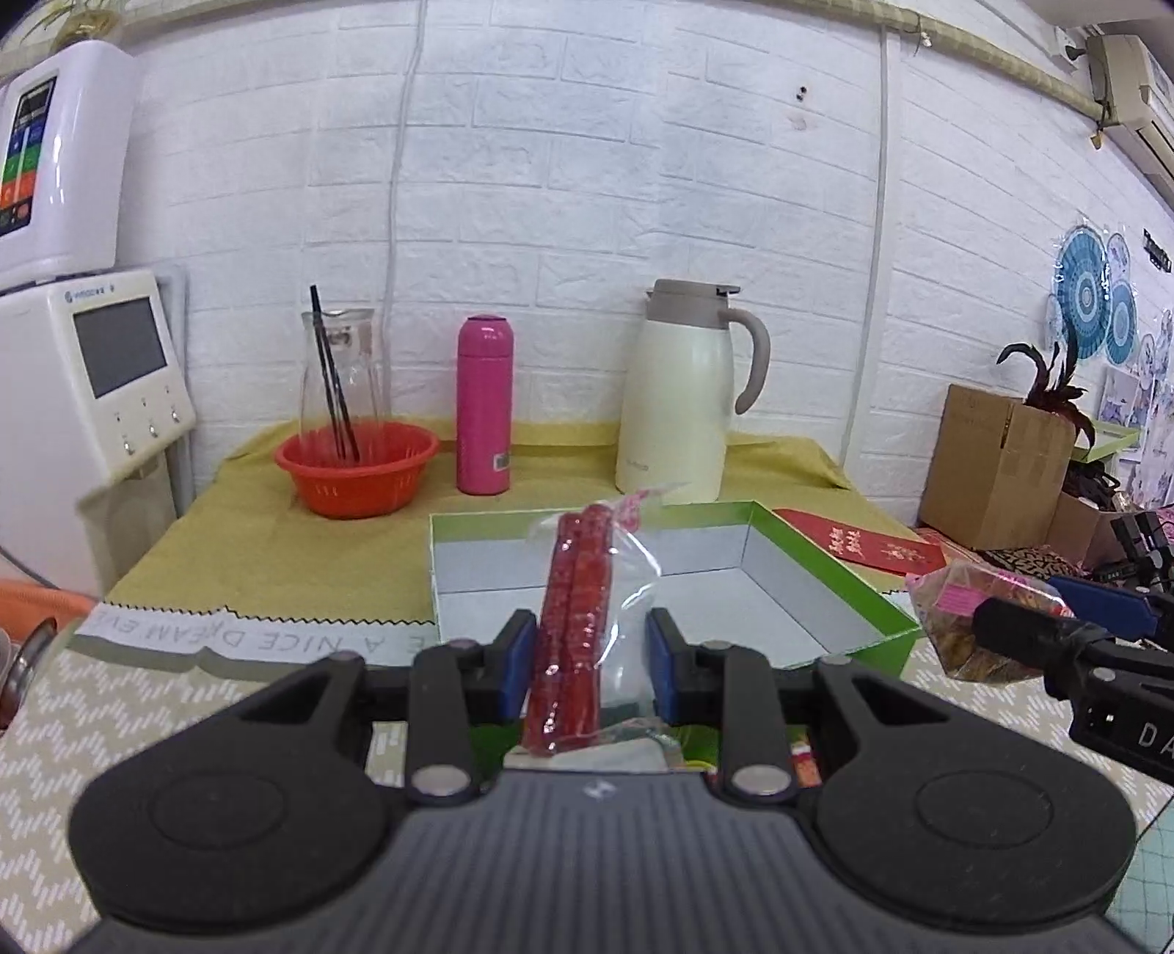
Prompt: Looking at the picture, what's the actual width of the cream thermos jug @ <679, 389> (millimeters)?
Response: That'd be about 146 mm.

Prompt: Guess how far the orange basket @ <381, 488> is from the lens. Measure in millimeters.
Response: That's 511 mm.

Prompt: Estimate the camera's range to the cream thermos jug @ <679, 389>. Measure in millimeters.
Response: 595 mm, roughly.

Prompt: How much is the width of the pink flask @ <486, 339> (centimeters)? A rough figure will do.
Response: Maybe 6 cm.

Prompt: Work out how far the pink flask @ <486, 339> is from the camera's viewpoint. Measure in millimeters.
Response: About 561 mm.

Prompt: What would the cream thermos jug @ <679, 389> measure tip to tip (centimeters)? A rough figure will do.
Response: Roughly 24 cm at its longest.

